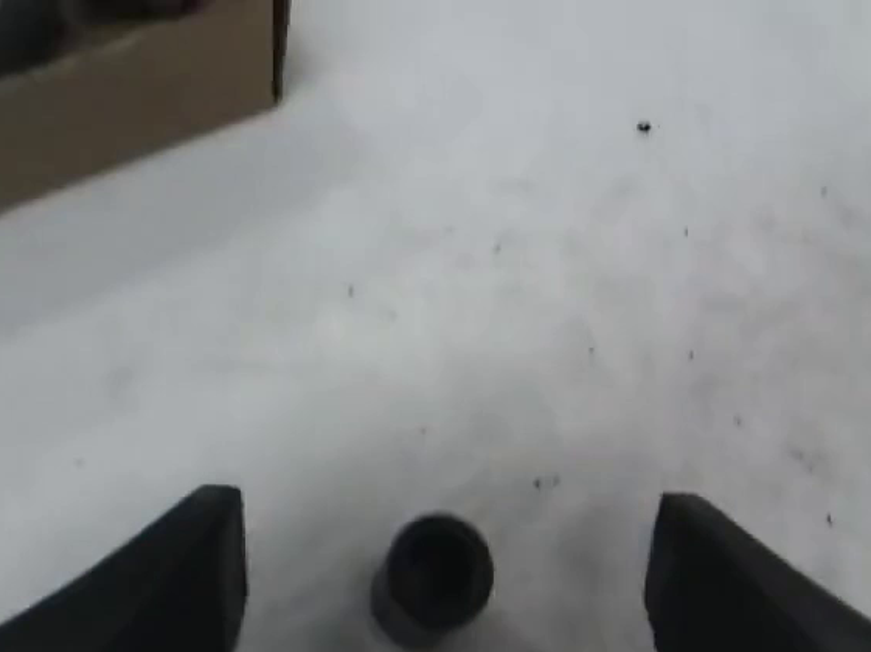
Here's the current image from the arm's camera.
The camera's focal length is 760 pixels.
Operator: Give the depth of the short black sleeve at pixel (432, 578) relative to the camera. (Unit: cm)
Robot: approximately 12.4 centimetres
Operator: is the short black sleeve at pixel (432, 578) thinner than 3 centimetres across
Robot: yep
